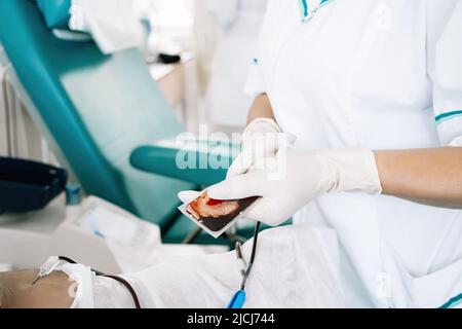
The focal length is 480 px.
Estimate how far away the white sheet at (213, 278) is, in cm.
78.3
